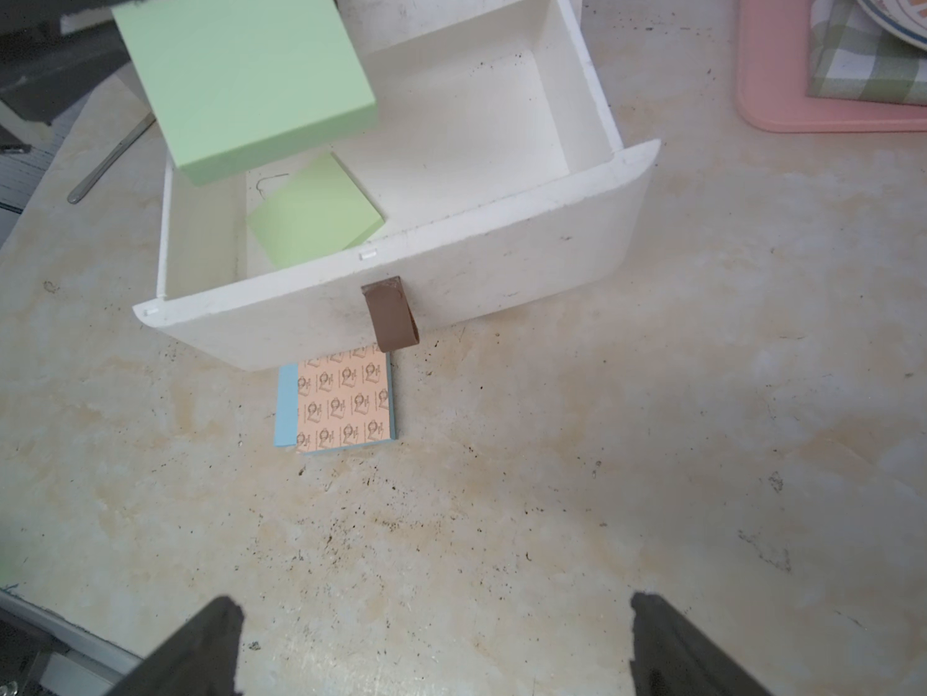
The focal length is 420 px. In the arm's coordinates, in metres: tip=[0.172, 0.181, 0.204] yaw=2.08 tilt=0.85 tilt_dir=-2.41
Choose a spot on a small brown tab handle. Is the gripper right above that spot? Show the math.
Small brown tab handle: at (395, 328)
Going straight down, the gripper lands at: (514, 555)
Offset right in the picture: about -0.044 m
Offset up in the picture: about 0.102 m
Picture right, in the arm's axes = (cos(yaw), sin(yaw)) = (cos(2.08), sin(2.08)) = (-0.487, 0.873)
Picture up, in the arm's axes = (-sin(yaw), cos(yaw)) = (-0.873, -0.487)
Move = offset right * picture right + offset up * picture up = -0.044 * (-0.487, 0.873) + 0.102 * (-0.873, -0.487) = (-0.068, -0.088) m
Target = tip + move = (0.172, 0.181) + (-0.068, -0.088) = (0.104, 0.093) m
Distance to move = sqrt((-0.068)^2 + (-0.088)^2) = 0.111 m
Lined up (within 0.02 m)? 0.111 >= 0.02, so no
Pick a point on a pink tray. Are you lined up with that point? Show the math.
Pink tray: at (776, 105)
Going straight down, the gripper lands at: (514, 555)
Offset right in the picture: about 0.219 m
Offset up in the picture: about 0.304 m
Picture right, in the arm's axes = (cos(yaw), sin(yaw)) = (cos(2.08), sin(2.08)) = (-0.487, 0.873)
Picture up, in the arm's axes = (-sin(yaw), cos(yaw)) = (-0.873, -0.487)
Move = offset right * picture right + offset up * picture up = 0.219 * (-0.487, 0.873) + 0.304 * (-0.873, -0.487) = (-0.372, 0.043) m
Target = tip + move = (0.172, 0.181) + (-0.372, 0.043) = (-0.200, 0.224) m
Distance to move = sqrt((-0.372)^2 + 0.043^2) = 0.374 m
Lined up (within 0.02 m)? 0.374 >= 0.02, so no
